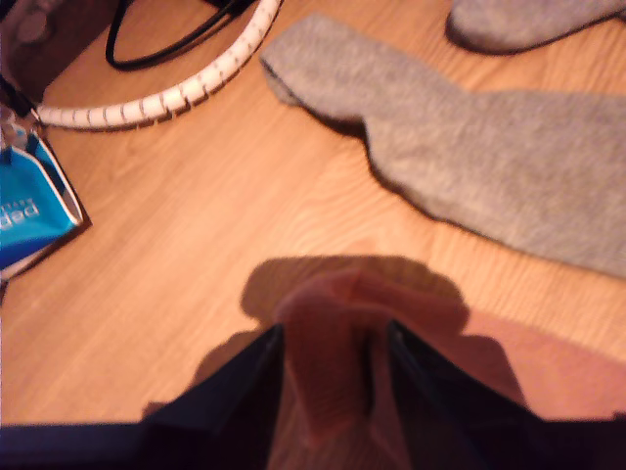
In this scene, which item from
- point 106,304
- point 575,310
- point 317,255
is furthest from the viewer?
point 106,304

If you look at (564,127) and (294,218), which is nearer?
(564,127)

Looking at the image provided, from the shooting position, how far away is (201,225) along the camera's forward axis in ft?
0.749

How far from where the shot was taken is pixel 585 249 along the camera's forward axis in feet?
0.558

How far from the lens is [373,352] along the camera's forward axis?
14.8cm

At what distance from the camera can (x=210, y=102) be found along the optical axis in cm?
25.8

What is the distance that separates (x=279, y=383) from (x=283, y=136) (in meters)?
0.147

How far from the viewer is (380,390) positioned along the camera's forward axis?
0.486ft

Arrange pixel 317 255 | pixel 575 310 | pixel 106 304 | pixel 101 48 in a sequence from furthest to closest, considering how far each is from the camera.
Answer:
pixel 101 48 → pixel 106 304 → pixel 317 255 → pixel 575 310

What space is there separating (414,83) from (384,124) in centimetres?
3.0

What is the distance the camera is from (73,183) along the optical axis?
264 mm

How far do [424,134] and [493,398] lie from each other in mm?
127

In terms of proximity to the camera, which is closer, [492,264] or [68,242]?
[492,264]

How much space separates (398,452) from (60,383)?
16.6 centimetres

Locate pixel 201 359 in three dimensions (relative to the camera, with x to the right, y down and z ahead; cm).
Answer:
(-5.4, 5.4, 20.2)

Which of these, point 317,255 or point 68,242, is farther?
point 68,242

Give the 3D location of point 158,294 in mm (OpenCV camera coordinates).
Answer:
(-80, 27, 220)

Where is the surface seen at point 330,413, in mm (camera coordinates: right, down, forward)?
(3, 56, 144)

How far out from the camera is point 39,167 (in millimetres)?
250

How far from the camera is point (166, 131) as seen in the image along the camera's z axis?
25.9 centimetres

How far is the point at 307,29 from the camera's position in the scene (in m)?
0.224

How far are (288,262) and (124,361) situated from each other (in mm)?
91

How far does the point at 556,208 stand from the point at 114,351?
0.208m
